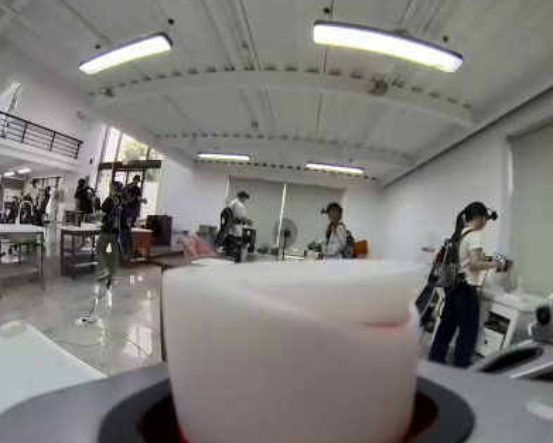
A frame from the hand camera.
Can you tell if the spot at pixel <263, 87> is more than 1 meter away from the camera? Yes
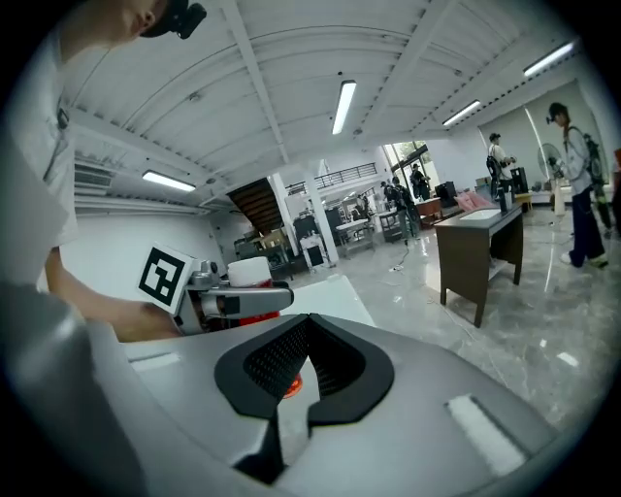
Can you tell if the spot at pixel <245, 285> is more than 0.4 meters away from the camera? No
